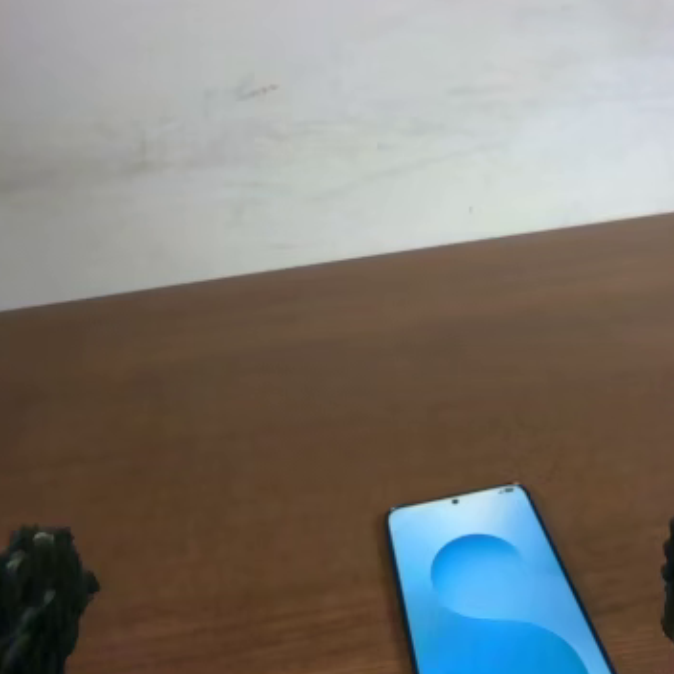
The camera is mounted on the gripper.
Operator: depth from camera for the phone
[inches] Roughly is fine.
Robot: 10
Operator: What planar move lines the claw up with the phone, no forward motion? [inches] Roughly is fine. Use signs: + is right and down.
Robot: [+2, +6]
